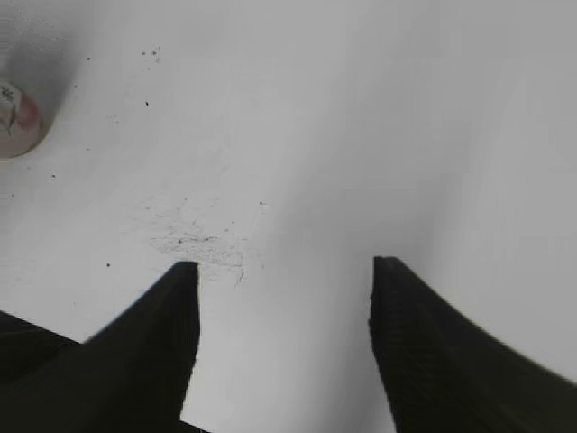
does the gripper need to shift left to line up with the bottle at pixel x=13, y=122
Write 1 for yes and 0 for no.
1
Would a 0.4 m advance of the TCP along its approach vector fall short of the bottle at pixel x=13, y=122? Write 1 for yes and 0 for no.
0
